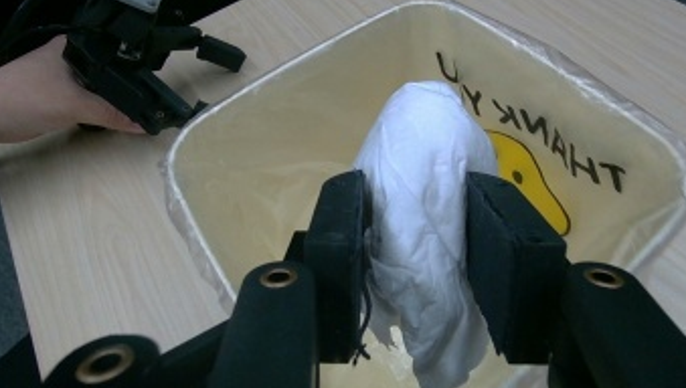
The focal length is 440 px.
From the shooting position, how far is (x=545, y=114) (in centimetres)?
19.1

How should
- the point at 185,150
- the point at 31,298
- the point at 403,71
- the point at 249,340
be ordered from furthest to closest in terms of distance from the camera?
1. the point at 31,298
2. the point at 403,71
3. the point at 185,150
4. the point at 249,340

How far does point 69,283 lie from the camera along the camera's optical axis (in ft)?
1.091

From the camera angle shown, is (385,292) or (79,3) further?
(79,3)

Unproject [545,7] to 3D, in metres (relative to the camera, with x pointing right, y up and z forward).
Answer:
(0.198, 0.183, 0.409)

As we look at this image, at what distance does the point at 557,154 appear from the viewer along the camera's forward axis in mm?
197

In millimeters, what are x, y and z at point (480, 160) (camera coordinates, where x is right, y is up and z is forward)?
(37, 9, 115)

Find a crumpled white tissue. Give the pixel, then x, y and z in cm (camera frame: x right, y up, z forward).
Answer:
(423, 229), at (1.8, -0.8, 9.5)

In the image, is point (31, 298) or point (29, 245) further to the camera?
point (29, 245)

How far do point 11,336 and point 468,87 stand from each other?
125.7 centimetres

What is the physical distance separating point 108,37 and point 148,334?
0.210 metres

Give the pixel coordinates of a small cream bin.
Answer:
(241,148)

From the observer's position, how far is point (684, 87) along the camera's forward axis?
0.334m

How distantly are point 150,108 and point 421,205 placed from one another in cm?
29.7

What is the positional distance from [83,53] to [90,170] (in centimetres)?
11.0

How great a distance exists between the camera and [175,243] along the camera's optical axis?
33.5 cm

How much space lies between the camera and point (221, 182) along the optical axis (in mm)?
207

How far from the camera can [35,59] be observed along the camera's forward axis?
0.337 meters

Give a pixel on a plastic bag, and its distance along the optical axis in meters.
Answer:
(595,152), 0.174 meters

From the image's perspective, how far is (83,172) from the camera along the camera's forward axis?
38.6 cm
